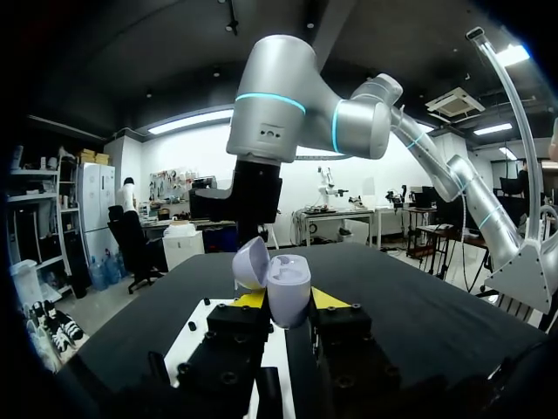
Input: So how far away from us is point (291, 150) in this picture? Answer in a sentence.
Output: The z-distance from the camera to point (291, 150) is 22 cm.
Input: What's the range from the camera to point (166, 314)? Answer in a sentence.
Output: The camera depth at point (166, 314) is 25 cm.
Input: Could you tell me how far apart point (291, 150) and point (218, 147) really are? Answer in a sentence.
Output: The estimated distance from point (218, 147) to point (291, 150) is 328 cm.
Input: Let me know the depth of point (396, 165). Answer in a sentence.
Output: Along the camera's viewing axis, point (396, 165) is 321 cm out.
Input: How far away does point (405, 85) sit from the point where this was shot? Answer in a sentence.
Output: The photo places point (405, 85) at a depth of 233 cm.
Input: Depth estimate for point (295, 227), please. Answer in a sentence.
Output: The camera is separated from point (295, 227) by 298 cm.
Input: What depth would a depth sensor at the camera report for point (421, 123)? Answer in a sentence.
Output: Seen from the camera, point (421, 123) lies at a depth of 279 cm.
Input: Say the depth of point (218, 147). Answer in a sentence.
Output: Point (218, 147) appears at a camera distance of 296 cm.
